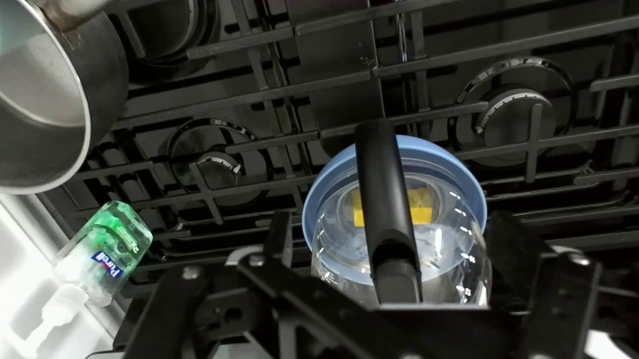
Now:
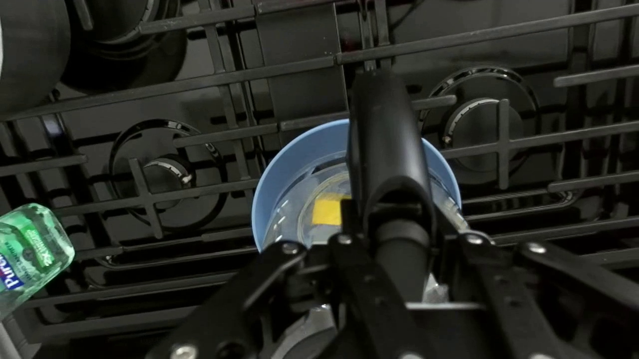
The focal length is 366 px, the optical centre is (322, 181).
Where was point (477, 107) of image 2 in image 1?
[511, 102]
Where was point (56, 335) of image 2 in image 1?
[144, 291]
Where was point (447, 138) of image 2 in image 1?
[479, 129]
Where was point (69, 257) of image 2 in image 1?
[148, 239]
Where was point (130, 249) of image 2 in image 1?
[193, 224]
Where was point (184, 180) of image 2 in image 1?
[235, 171]
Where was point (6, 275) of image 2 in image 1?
[110, 267]
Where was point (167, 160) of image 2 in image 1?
[219, 153]
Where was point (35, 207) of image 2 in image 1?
[116, 204]
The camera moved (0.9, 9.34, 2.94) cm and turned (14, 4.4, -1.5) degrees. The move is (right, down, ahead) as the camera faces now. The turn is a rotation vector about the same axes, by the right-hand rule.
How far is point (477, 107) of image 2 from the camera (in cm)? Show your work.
Same point in image 1: (511, 102)
Lens distortion: small
With the camera's turn undone = (511, 102) rotated by (-14, -4.4, 1.5) degrees = (474, 198)
Parallax in y = 198 - 107 = 91 px
Pixels from centre = 198 - 181 = 17 px
Depth = (focal length · move down - pixels from centre · move ahead) / parallax = (366 · 9.34 - 17 · 2.94) / 91 = (3418.44 - 49.98) / 91 = 3368.46 / 91 = 37.0 cm
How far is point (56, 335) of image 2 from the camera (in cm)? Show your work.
Same point in image 1: (144, 291)
Lens distortion: small
With the camera's turn undone = (144, 291) rotated by (-14, -4.4, 1.5) degrees = (80, 400)
Parallax in y = 400 - 335 = 65 px
Pixels from centre = 400 - 181 = 219 px
Depth = (focal length · move down - pixels from centre · move ahead) / parallax = (366 · 9.34 - 219 · 2.94) / 65 = (3418.44 - 643.86) / 65 = 2774.58 / 65 = 42.7 cm
